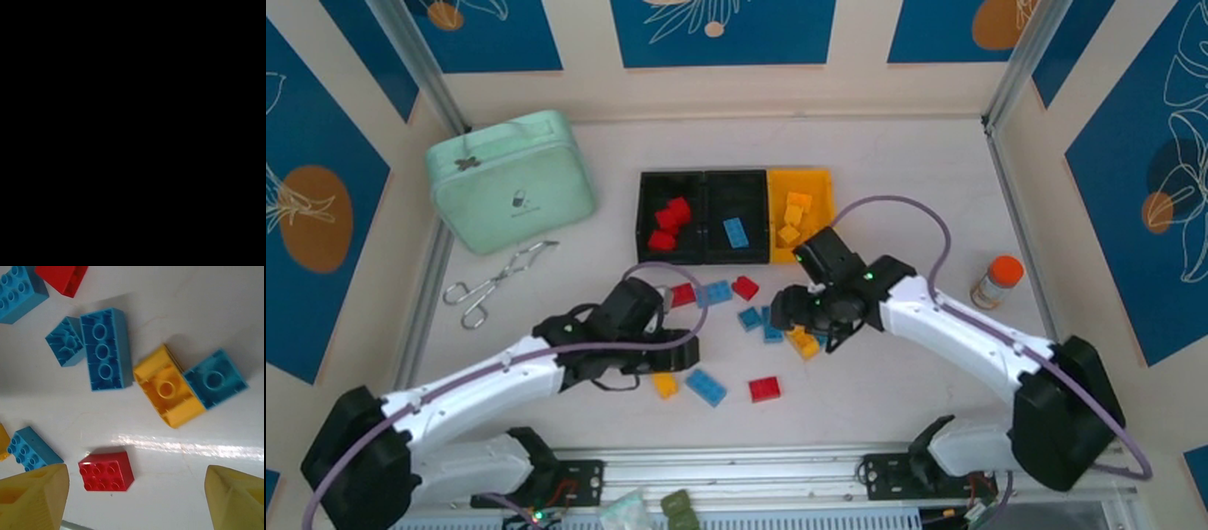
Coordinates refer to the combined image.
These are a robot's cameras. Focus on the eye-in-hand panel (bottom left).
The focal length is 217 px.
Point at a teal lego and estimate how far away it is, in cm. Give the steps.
Location: (215, 379)
Edges: (195, 394), (235, 366)
Size in pixels = √((235 − 195)² + (394 − 366)²) = 49 px
Real size ≈ 3.1 cm
Depth = focal length × real size ÷ size in pixels = 217 × 3.1 ÷ 49 = 13.7 cm
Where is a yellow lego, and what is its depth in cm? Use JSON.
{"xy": [168, 394], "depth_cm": 16.2}
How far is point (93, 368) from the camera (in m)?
0.18
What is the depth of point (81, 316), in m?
0.17
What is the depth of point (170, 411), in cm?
16.1
